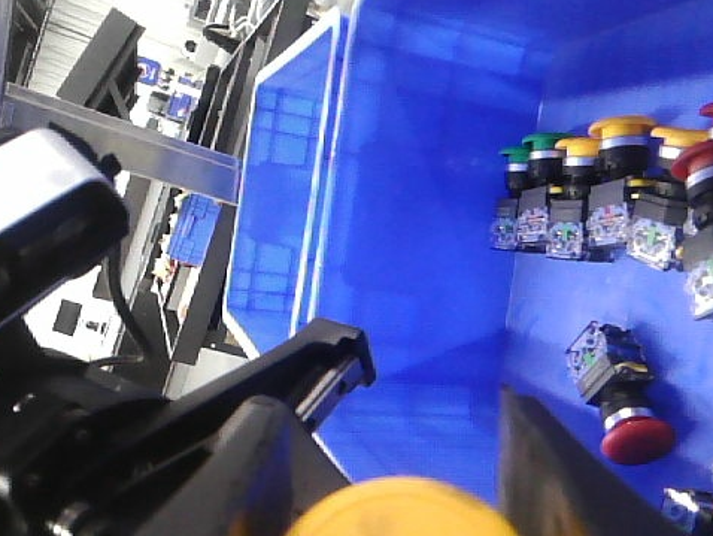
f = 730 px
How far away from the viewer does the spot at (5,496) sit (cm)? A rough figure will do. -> 15
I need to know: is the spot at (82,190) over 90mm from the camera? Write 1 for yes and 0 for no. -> 1
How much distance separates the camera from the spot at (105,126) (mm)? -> 936
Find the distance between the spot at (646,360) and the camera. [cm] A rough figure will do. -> 42
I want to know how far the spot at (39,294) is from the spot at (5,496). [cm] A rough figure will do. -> 4
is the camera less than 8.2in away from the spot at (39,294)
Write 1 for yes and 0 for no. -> 1
